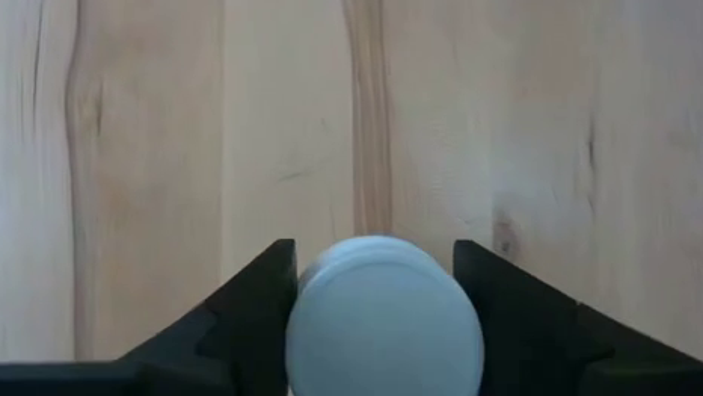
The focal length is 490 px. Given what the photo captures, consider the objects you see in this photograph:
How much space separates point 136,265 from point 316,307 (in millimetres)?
109

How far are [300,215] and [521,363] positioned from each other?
10.1 centimetres

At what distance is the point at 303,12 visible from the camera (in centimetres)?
16.9

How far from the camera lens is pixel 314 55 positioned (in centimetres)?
16.8

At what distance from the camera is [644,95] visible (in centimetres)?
16.0

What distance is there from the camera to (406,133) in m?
0.165

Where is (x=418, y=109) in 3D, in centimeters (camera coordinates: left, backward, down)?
(-2.2, -16.5, -3.0)

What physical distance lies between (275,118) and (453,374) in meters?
0.110

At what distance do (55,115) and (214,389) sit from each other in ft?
0.526

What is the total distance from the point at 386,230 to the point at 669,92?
10.1 centimetres

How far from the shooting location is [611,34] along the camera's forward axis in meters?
0.162

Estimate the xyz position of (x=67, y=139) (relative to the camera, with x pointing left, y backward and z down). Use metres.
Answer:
(0.104, -0.173, -0.021)

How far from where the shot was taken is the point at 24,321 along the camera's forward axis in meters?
0.171

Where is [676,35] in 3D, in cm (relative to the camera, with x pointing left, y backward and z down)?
(-10.6, -16.1, -5.3)

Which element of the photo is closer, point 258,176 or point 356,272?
point 356,272

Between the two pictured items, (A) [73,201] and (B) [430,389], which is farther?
(A) [73,201]

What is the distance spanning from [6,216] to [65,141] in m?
0.035

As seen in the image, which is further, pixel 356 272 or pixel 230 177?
pixel 230 177

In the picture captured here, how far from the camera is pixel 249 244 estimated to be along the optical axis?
16.7 cm

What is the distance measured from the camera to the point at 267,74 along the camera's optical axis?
169mm

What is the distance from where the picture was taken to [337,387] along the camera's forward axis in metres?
0.085
